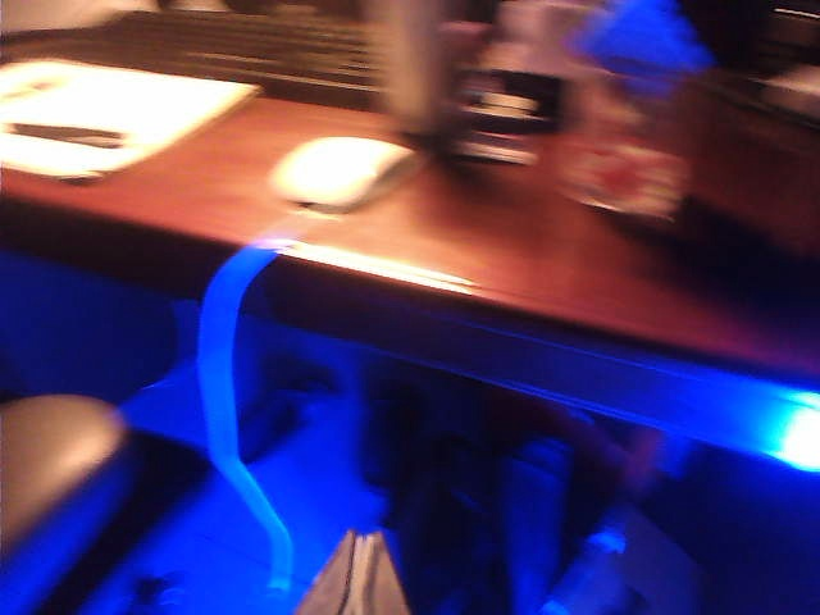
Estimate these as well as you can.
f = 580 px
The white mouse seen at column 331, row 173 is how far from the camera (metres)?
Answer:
0.438 metres
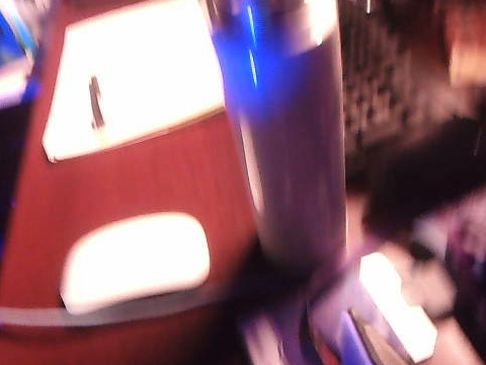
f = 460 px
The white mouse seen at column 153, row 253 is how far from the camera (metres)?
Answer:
0.347 metres
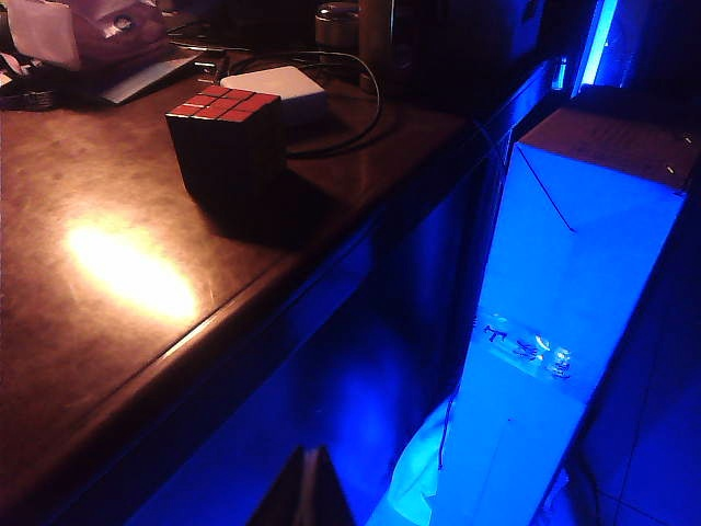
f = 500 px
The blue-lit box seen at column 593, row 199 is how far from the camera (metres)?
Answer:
0.348 metres
